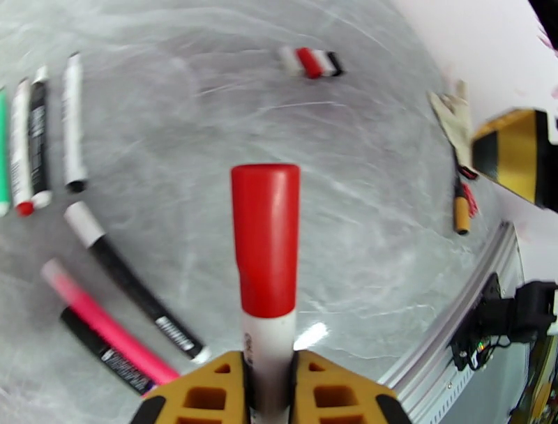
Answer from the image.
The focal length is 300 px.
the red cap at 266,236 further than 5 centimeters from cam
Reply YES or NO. YES
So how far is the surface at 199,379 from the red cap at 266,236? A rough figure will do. Approx. 5 centimeters
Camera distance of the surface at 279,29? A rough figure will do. Approx. 30 centimeters
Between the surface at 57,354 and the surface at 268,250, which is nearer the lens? The surface at 268,250
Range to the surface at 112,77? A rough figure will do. Approx. 20 centimeters
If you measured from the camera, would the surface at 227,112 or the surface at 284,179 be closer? The surface at 284,179
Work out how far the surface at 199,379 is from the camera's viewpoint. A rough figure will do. Approx. 7 centimeters
